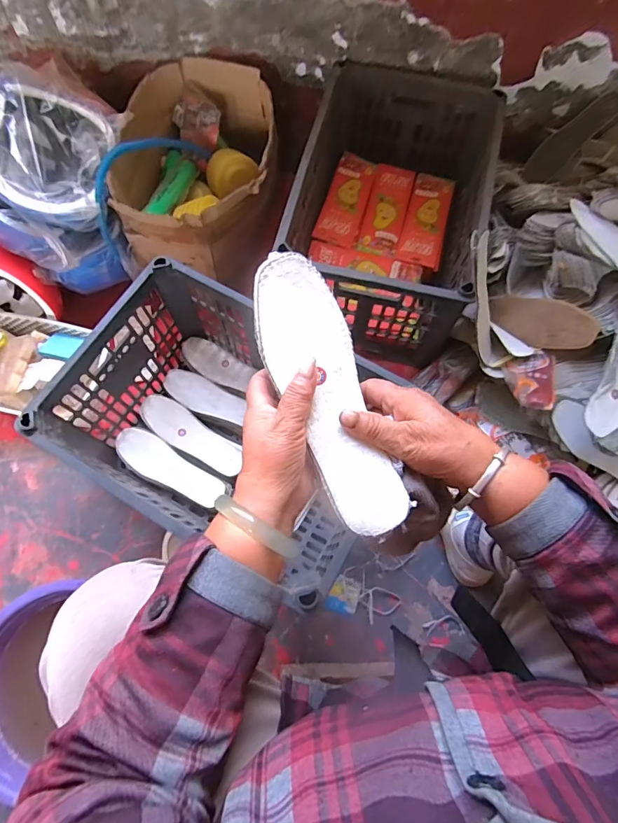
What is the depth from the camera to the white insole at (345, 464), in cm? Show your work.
Edges: (268, 255), (387, 534)
Actual size across the line of sight ≈ 24.6 cm
Size in the image = √((387 − 268)² + (534 − 255)²) = 303 px
Focal length ≈ 420 px
Distance from the camera = focal length × actual size / size in the image = 420 × 24.6 / 303 = 34.1 cm
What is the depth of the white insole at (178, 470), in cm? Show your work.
Edges: (117, 435), (215, 502)
Actual size across the line of sight ≈ 22.4 cm
Size in the image = √((215 − 117)² + (502 − 435)²) = 119 px
Distance from the camera = focal length × actual size / size in the image = 420 × 22.4 / 119 = 79.1 cm
